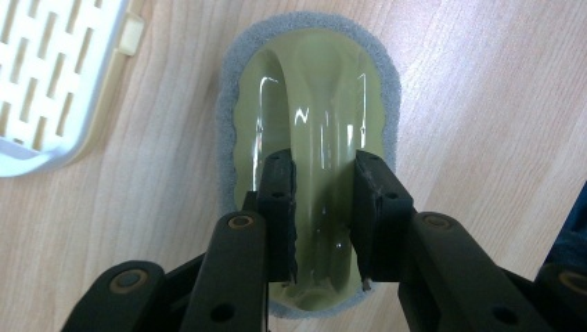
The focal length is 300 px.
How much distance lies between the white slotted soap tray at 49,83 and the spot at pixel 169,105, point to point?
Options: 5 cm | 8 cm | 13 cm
5 cm
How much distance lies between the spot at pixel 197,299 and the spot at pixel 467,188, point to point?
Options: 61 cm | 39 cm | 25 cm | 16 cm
16 cm
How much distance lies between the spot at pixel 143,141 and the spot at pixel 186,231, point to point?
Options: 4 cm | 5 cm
5 cm
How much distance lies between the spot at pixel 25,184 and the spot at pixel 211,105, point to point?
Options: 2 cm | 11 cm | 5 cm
11 cm
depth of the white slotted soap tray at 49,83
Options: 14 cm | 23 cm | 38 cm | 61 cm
14 cm
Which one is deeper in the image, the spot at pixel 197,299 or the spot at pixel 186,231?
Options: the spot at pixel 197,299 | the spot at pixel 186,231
the spot at pixel 186,231
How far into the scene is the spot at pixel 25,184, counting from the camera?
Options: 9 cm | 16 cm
16 cm
